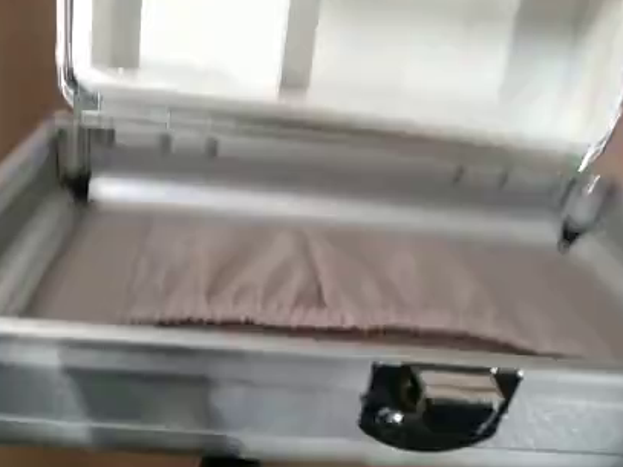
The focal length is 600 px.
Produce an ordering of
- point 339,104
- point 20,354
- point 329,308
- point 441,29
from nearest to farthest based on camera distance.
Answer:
point 20,354
point 329,308
point 339,104
point 441,29

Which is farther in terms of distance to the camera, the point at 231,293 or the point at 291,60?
the point at 291,60

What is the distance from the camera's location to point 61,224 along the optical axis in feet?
0.767

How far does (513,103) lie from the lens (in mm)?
307

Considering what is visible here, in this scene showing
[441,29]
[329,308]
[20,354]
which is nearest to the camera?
[20,354]

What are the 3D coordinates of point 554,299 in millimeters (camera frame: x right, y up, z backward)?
(93, -26, -234)

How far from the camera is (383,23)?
11.64 inches

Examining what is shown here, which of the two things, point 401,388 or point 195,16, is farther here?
point 195,16

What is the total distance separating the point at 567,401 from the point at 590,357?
2.32 inches

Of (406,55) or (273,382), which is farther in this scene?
(406,55)

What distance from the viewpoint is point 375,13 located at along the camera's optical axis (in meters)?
0.294

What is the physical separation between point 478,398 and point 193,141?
17.0 cm

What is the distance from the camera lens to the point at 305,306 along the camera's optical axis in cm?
19.5

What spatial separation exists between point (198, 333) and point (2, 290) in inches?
3.47

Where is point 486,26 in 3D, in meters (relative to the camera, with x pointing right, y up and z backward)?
(0.083, 0.099, -0.301)

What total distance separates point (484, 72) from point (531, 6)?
0.035m

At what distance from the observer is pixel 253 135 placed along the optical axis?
0.859 ft

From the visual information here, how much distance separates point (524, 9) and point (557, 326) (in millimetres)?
165

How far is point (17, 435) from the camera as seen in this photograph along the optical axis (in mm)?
132

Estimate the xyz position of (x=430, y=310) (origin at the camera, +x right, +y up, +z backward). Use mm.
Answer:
(40, -26, -203)

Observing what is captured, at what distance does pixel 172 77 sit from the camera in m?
0.269

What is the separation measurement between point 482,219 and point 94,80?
7.27 inches

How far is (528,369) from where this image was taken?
5.53 inches
